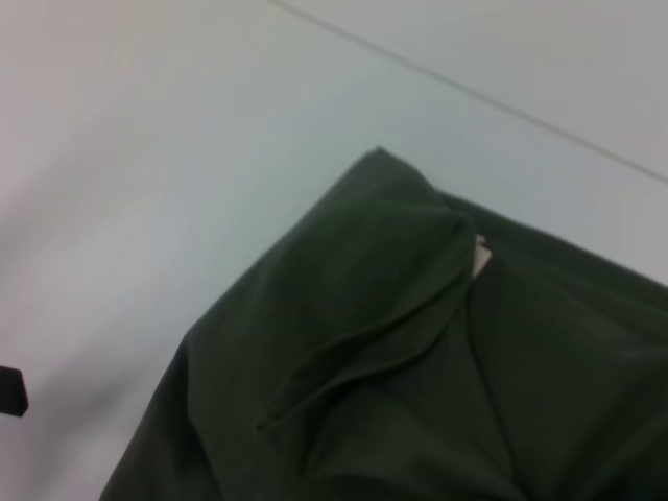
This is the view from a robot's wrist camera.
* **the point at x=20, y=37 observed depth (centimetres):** 55.2
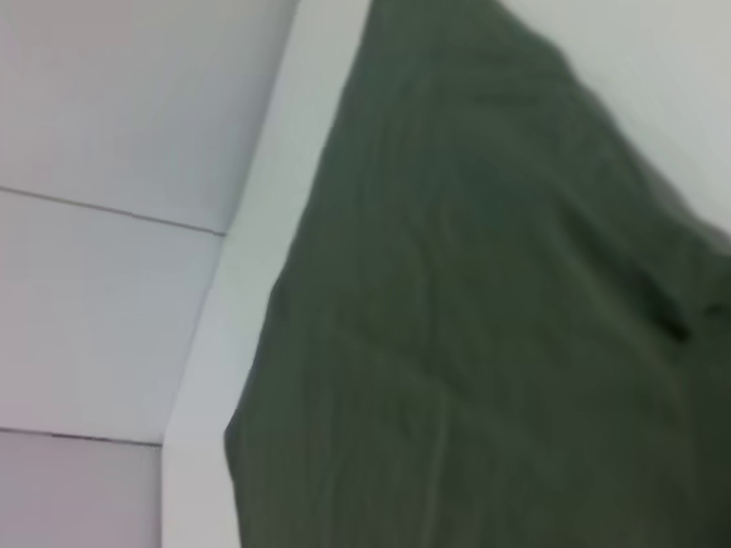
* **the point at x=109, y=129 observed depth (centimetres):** 87.4
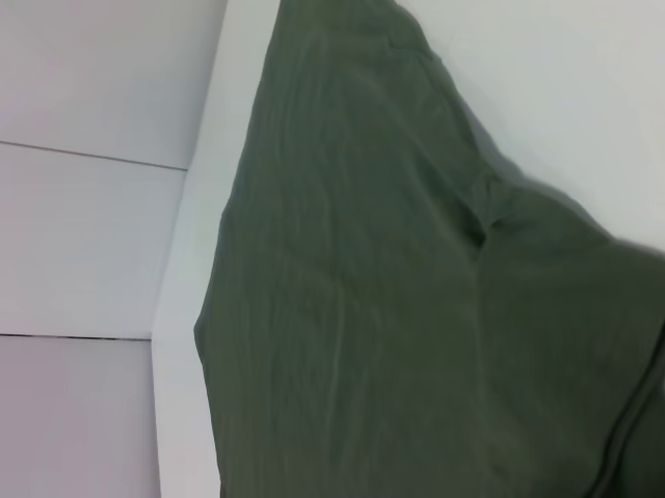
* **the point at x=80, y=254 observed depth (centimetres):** 105.4
